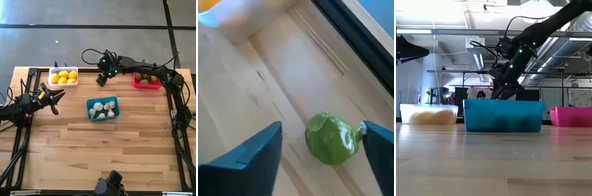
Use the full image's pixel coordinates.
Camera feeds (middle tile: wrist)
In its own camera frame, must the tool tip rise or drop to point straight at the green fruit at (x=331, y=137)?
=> down
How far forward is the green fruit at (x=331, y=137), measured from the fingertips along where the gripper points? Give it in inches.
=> 1.2 inches
